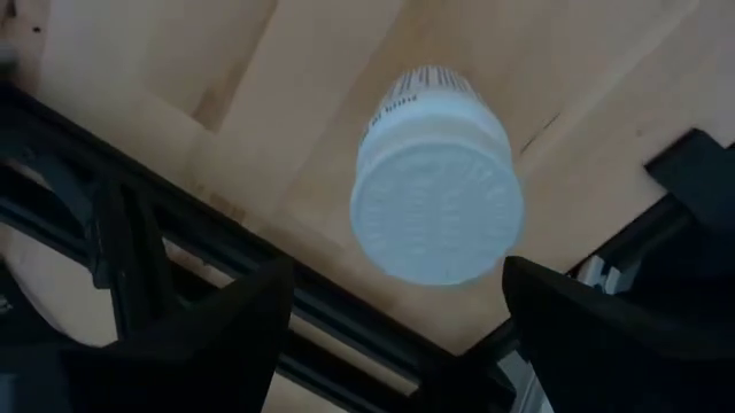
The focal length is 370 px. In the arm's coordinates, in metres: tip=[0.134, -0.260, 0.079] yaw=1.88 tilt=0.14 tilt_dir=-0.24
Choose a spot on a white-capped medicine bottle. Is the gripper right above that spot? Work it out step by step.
White-capped medicine bottle: at (436, 207)
Going straight down, the gripper lands at: (404, 268)
Error right in the image ≈ 0.008 m
Error up in the image ≈ 0.022 m
Image right, in the arm's axes = (cos(yaw), sin(yaw)) = (cos(1.88), sin(1.88)) = (-0.304, 0.953)
Image up, in the arm's axes = (-sin(yaw), cos(yaw)) = (-0.953, -0.304)
Move = error right × image right + error up × image up = 0.008 × (-0.304, 0.953) + 0.022 × (-0.953, -0.304) = (-0.023, 0.001) m
New position = tip + move = (0.134, -0.260) + (-0.023, 0.001) = (0.111, -0.259) m
Length of the move = √((-0.023)² + 0.001²) = 0.023 m
Lined up (within 0.02 m)? 0.023 ≥ 0.02, so no
